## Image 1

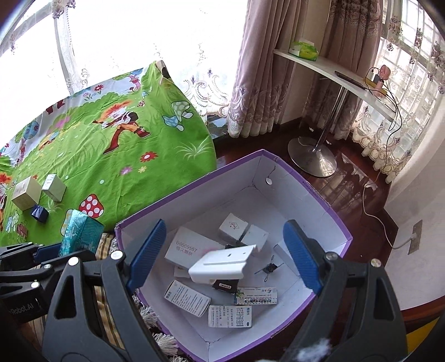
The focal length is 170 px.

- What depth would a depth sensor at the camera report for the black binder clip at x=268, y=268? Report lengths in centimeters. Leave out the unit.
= 27.5
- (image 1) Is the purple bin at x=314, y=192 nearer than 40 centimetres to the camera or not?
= Yes
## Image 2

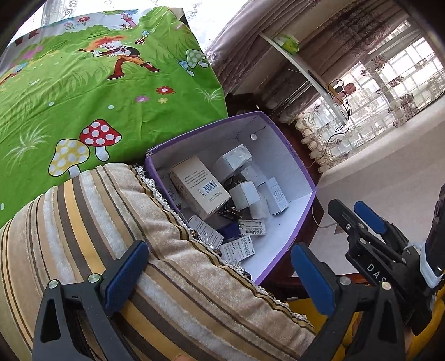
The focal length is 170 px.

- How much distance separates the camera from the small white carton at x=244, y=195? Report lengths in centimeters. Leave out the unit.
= 30.4
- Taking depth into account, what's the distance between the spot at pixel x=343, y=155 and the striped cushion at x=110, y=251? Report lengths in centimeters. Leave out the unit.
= 174.5
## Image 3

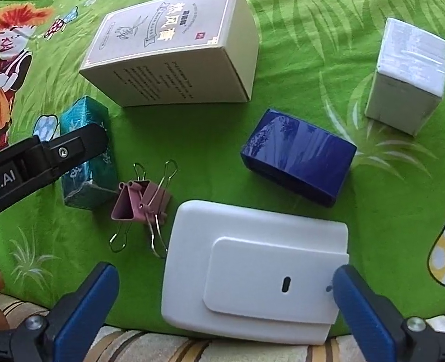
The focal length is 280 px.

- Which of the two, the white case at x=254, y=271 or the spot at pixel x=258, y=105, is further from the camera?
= spot at pixel x=258, y=105
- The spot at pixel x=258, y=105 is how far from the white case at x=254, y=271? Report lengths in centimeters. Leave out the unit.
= 9.5
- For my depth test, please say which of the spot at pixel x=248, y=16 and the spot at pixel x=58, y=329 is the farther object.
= spot at pixel x=248, y=16
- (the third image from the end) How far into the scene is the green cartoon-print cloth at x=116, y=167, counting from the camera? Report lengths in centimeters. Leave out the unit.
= 28.9
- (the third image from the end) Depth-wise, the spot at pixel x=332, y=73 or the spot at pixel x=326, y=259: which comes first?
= spot at pixel x=326, y=259
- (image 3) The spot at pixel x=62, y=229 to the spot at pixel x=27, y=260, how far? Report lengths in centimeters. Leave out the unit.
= 5.7
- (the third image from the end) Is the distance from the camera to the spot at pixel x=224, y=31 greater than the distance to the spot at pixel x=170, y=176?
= Yes
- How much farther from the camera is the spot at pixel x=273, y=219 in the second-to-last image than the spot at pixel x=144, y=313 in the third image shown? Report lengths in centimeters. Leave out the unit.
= 26.1
